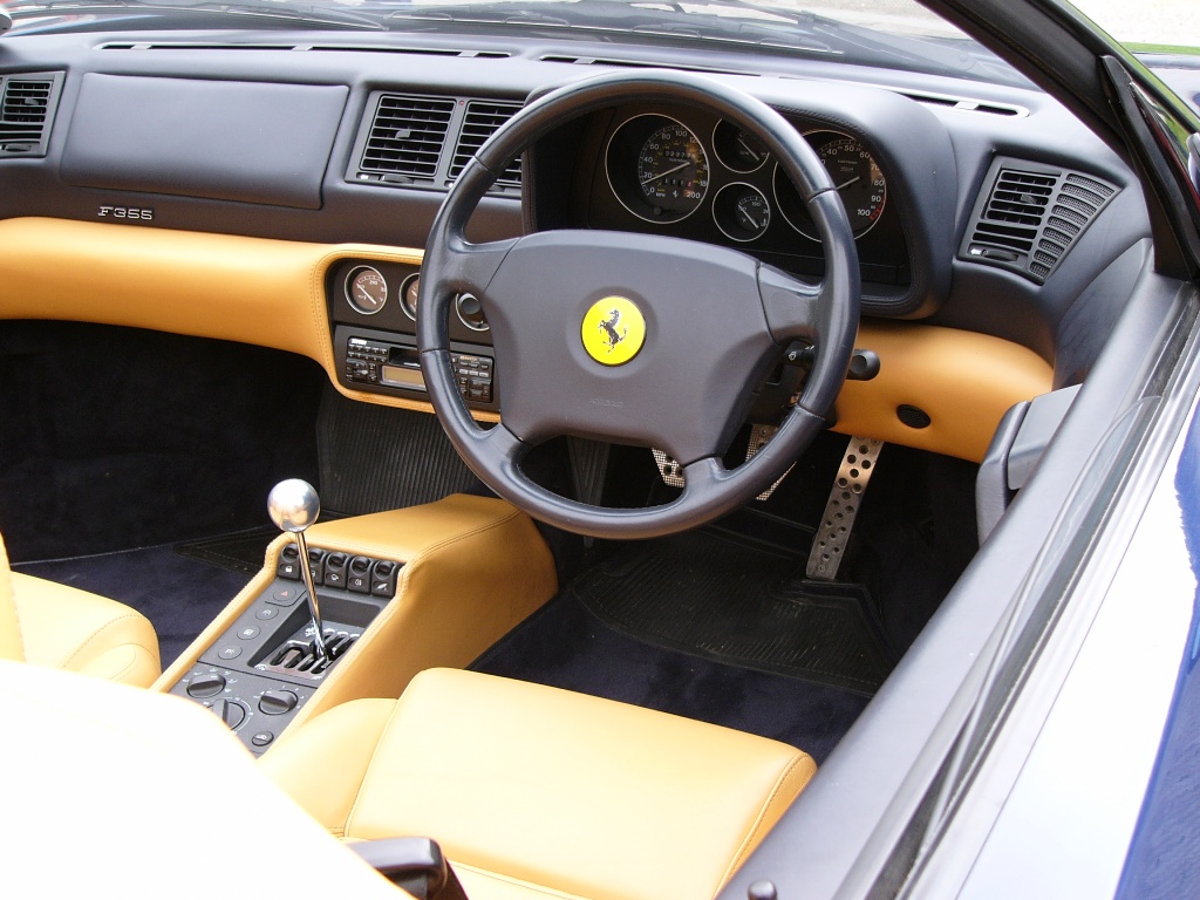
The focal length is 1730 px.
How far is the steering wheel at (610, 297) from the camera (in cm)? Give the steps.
Endpoints: (637, 70), (637, 538)
Real size ~ 38.1 cm
Apparent size = 538 - 70 = 468 px
Depth = focal length * real size / apparent size = 1730 * 38.1 / 468 = 140.8 cm
